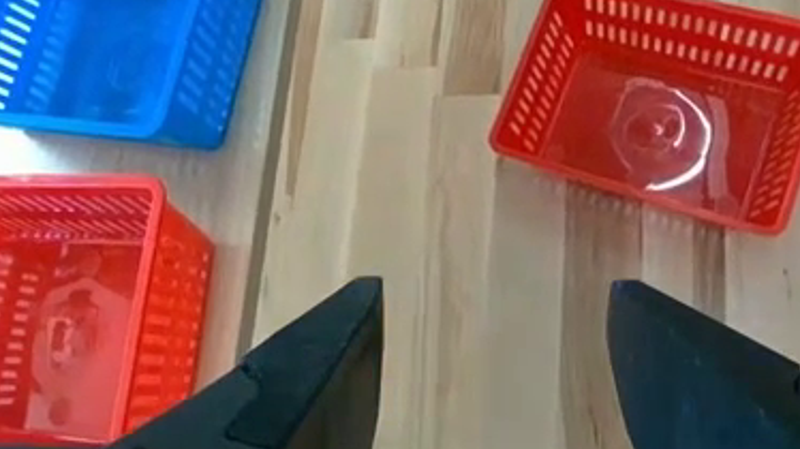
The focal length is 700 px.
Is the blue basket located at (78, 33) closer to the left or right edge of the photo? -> left
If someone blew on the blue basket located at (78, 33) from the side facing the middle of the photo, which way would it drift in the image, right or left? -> left
